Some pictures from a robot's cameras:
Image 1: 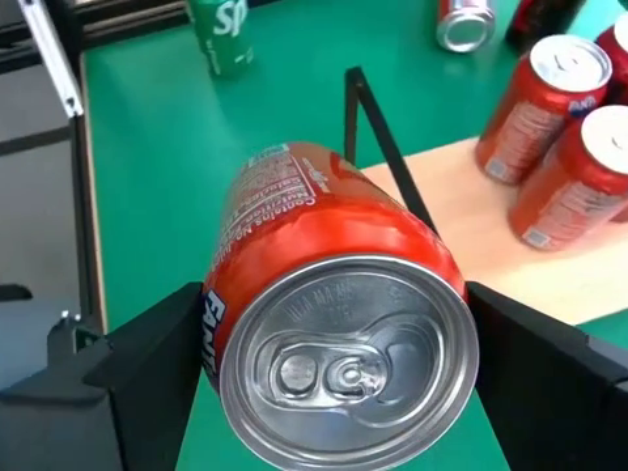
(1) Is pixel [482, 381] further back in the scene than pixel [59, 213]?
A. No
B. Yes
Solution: A
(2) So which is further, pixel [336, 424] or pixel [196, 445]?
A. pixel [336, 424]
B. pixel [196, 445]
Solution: B
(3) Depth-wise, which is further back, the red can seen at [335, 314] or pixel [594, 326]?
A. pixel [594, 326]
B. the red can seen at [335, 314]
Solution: A
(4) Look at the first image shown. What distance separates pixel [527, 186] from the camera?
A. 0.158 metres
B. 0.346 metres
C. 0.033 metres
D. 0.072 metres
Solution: B
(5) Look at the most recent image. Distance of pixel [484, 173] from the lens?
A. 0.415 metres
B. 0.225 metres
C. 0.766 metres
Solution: A
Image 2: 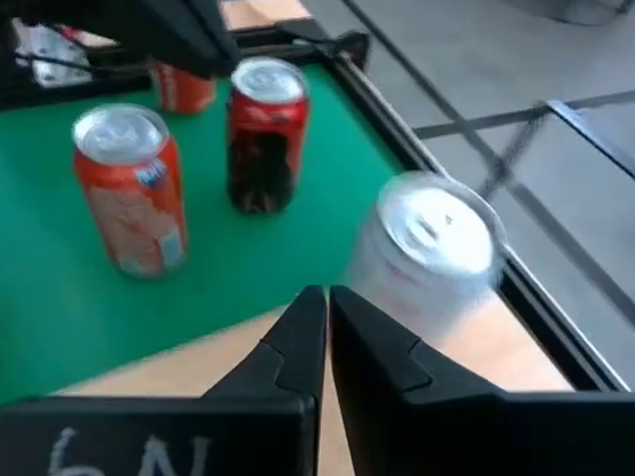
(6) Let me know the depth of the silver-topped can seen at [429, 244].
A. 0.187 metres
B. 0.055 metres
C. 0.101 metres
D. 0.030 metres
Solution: A
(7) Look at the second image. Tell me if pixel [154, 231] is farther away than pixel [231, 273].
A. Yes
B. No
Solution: B
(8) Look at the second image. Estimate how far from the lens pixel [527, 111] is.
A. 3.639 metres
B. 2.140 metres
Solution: B
